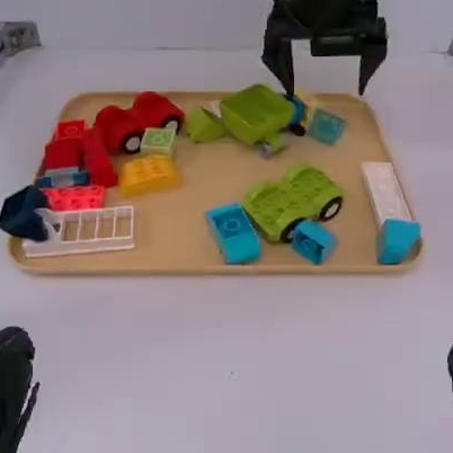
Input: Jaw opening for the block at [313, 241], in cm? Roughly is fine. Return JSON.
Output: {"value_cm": 4}
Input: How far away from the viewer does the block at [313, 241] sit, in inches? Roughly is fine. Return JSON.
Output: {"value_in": 15}
